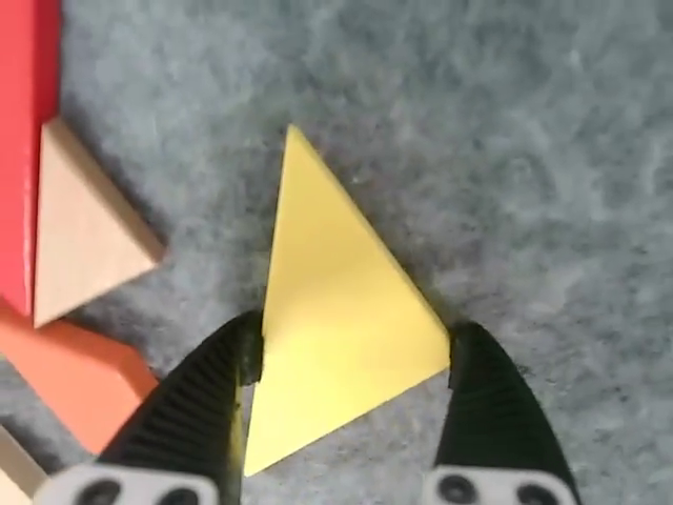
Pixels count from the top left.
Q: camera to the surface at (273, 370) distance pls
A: That's 0.119 m.
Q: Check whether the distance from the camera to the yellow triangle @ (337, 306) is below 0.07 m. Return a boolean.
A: False
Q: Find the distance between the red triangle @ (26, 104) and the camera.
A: 0.086 m, roughly.
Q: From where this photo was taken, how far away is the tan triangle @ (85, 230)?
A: About 0.098 m from the camera.
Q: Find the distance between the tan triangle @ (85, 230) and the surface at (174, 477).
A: About 0.053 m apart.
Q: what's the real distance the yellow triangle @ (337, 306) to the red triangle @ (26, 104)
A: About 0.072 m.
